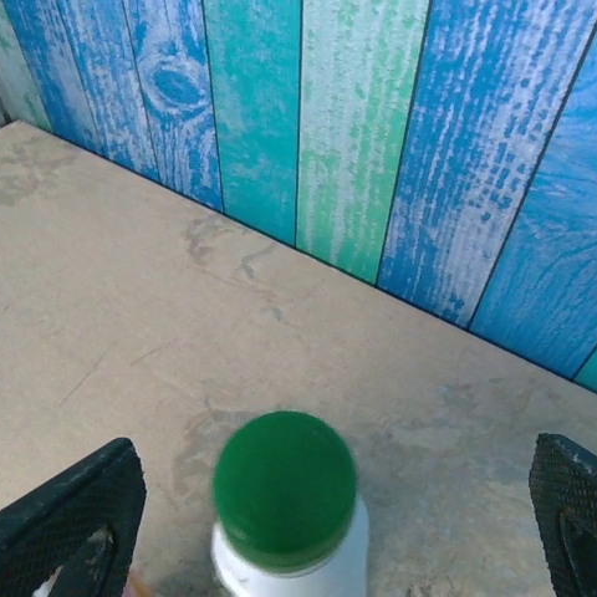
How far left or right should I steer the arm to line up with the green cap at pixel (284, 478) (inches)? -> Left: 0.5in.
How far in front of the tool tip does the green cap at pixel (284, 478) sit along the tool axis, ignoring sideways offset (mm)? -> 22mm.
